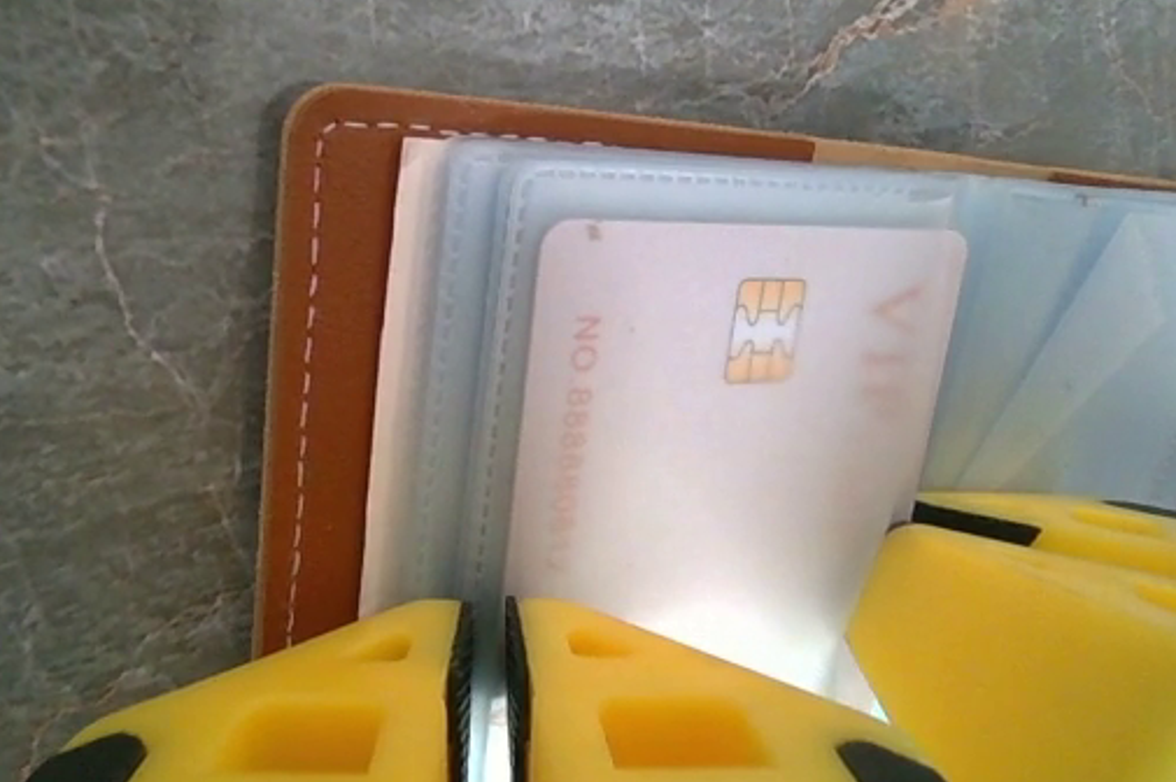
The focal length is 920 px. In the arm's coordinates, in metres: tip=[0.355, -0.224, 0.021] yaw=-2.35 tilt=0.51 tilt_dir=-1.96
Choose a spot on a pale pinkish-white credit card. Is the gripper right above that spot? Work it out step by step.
Pale pinkish-white credit card: at (744, 443)
Spot straight below the gripper: (487, 641)
Offset right in the picture ≈ 0.028 m
Offset up in the picture ≈ 0.018 m
Picture right, in the arm's axes = (cos(yaw), sin(yaw)) = (cos(-2.35), sin(-2.35)) = (-0.703, -0.711)
Picture up, in the arm's axes = (-sin(yaw), cos(yaw)) = (0.711, -0.703)
Move = offset right × picture right + offset up × picture up = 0.028 × (-0.703, -0.711) + 0.018 × (0.711, -0.703) = (-0.007, -0.033) m
Target = tip + move = (0.355, -0.224) + (-0.007, -0.033) = (0.348, -0.257) m
Length of the move = √((-0.007)² + (-0.033)²) = 0.034 m
Lined up (within 0.02 m)? 0.034 ≥ 0.02, so no
